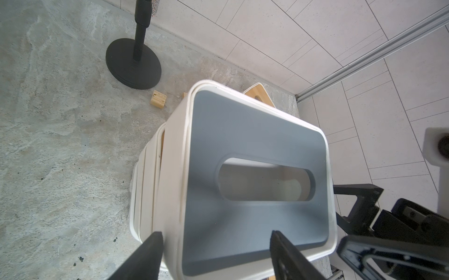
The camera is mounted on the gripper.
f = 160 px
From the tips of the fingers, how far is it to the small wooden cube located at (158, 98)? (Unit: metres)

Approximately 0.333 m.

